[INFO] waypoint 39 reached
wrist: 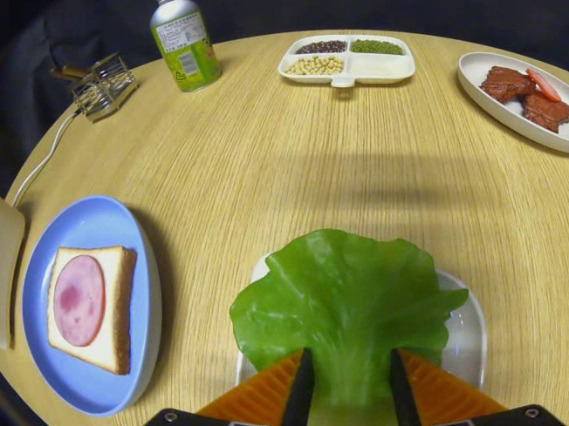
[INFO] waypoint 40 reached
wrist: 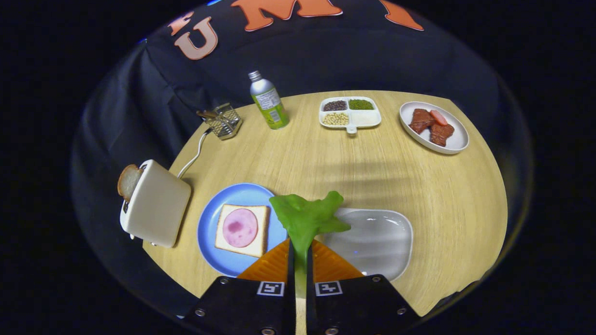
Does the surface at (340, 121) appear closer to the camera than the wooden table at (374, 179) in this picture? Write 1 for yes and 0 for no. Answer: 0
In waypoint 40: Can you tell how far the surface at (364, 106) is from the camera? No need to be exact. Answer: 0.38 m.
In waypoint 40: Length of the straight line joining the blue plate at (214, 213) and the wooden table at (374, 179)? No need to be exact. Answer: 0.34 m.
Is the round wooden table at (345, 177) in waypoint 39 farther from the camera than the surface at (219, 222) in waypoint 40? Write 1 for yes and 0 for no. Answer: 0
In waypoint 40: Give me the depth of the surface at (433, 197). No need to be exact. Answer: 0.21 m.
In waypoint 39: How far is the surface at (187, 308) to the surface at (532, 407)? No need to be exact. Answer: 0.21 m.
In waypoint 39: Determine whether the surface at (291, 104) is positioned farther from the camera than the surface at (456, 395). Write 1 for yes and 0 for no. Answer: 1
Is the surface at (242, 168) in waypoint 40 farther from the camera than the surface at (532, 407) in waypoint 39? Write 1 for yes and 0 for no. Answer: 1
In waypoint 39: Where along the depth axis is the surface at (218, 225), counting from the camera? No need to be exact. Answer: 0.23 m.
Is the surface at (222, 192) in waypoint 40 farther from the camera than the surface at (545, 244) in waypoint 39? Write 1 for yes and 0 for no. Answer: 1
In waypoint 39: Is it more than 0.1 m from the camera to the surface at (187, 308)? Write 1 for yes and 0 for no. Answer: 1
